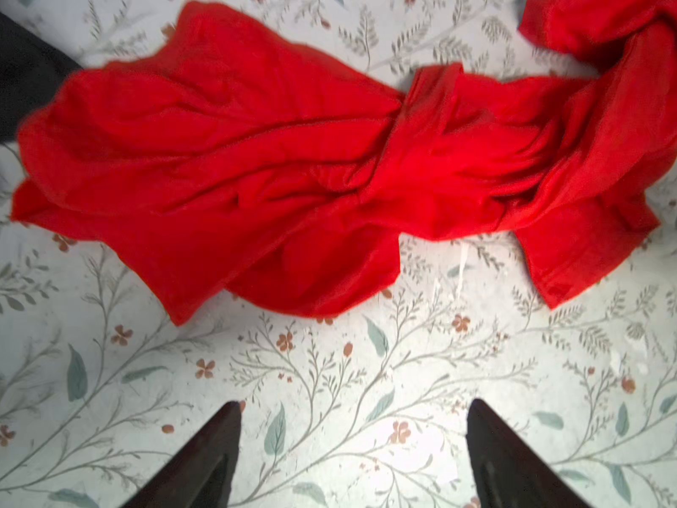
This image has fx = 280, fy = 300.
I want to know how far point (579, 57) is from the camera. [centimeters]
That's 26 centimeters.

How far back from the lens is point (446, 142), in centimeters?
19 centimeters.

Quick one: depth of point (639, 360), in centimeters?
Depth: 22 centimeters.

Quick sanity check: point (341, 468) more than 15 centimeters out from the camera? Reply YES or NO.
YES

